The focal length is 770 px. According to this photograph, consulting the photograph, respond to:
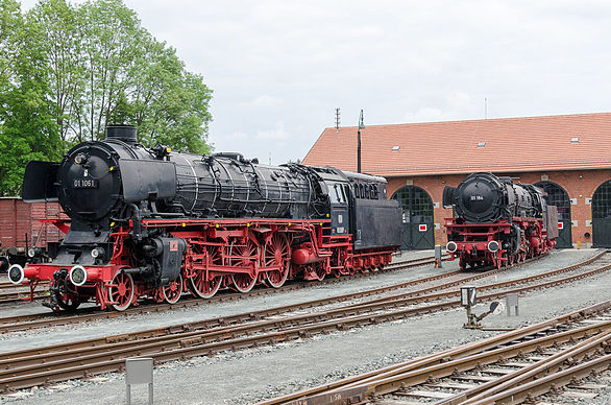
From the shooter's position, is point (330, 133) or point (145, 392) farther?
point (330, 133)

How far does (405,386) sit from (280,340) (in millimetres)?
3686

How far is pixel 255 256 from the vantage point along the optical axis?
63.6ft

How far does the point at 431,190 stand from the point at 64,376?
3745cm

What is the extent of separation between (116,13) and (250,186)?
25342 millimetres

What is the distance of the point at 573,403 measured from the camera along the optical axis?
7480mm

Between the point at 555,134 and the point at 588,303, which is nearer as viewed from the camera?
the point at 588,303

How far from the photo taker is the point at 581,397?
7.71 m

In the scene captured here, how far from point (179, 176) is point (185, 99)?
25473 millimetres

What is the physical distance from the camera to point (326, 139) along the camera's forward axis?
51420 millimetres

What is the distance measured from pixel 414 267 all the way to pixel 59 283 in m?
15.8

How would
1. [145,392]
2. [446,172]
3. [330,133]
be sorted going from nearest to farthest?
[145,392], [446,172], [330,133]

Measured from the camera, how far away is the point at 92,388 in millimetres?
8579

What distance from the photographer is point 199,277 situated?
17570 millimetres

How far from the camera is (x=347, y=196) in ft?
79.1

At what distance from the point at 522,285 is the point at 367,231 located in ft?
20.5

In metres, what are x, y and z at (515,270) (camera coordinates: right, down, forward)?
(6.90, 2.24, 25.22)

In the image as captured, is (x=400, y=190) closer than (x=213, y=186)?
No

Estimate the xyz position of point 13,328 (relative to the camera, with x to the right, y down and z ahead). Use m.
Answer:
(-4.89, 2.10, 13.10)

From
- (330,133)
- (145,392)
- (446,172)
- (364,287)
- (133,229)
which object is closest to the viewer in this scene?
(145,392)

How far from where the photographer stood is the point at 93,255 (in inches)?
589

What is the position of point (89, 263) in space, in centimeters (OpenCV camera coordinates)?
(-420, 118, 1514)

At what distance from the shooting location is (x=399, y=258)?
113ft
